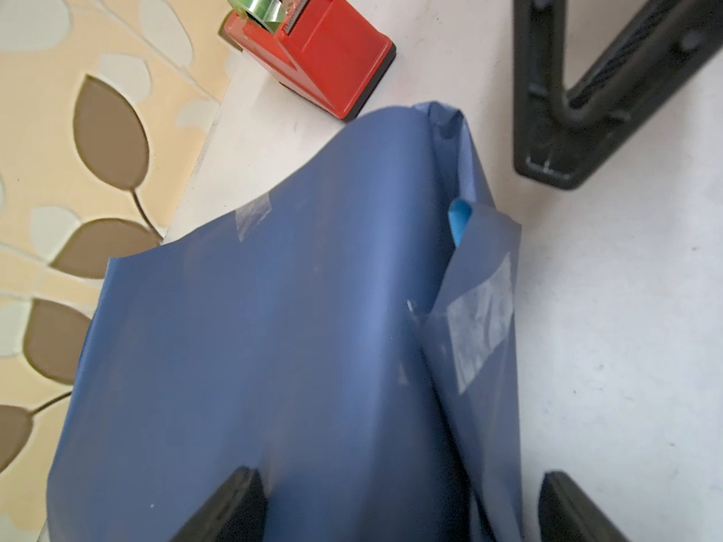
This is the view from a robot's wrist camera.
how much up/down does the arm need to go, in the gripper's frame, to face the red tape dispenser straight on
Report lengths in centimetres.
Up 11.2 cm
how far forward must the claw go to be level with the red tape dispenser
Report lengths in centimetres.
21.4 cm
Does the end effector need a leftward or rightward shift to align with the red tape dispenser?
Left
